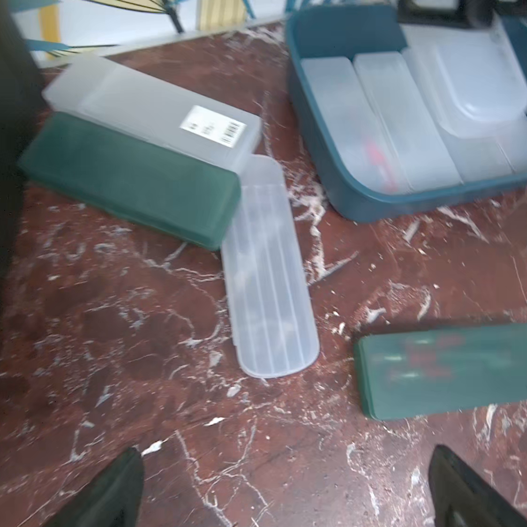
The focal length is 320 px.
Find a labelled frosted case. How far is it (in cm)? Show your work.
Position in the image: (151, 107)
Opposite edges: (58, 76), (256, 145)
Size in pixels = sqrt((256 - 58)^2 + (145 - 76)^2) = 210 px
True size: about 21.9 cm
Distance from the camera = focal length * true size / size in pixels = 320 * 21.9 / 210 = 33.4 cm
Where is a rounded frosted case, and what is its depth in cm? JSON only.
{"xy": [268, 272], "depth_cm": 31.4}
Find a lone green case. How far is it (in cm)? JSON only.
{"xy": [453, 370], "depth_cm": 30.1}
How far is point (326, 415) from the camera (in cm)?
29.0
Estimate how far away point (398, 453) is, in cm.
29.0
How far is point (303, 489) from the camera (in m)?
0.268
